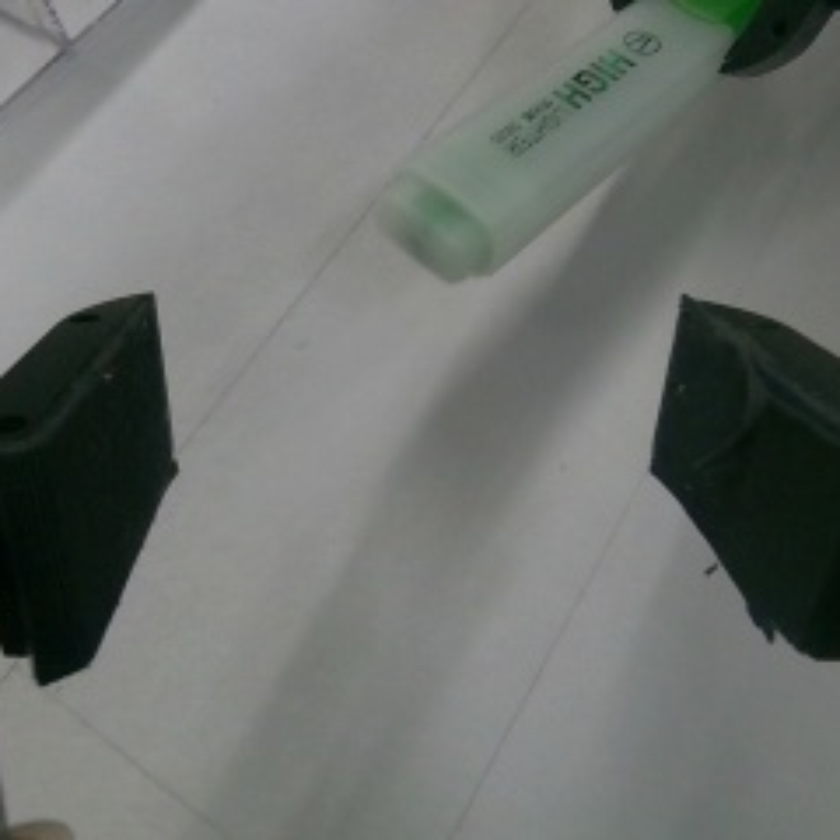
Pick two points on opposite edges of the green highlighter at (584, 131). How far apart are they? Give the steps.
Physical size: about 2.1 cm
Edges: (540, 78), (614, 167)
Size in the image = sqrt((614 - 540)^2 + (167 - 78)^2) = 116 px
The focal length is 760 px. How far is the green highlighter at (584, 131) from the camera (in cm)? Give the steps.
Distance = focal length * physical size / size in the image = 760 * 2.1 / 116 = 13.8 cm
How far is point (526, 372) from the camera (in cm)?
17.8
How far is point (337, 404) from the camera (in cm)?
17.9
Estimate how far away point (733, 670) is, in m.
0.148
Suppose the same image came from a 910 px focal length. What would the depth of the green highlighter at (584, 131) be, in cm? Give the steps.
Distance = focal length * physical size / size in the image = 910 * 2.1 / 116 = 16.5 cm
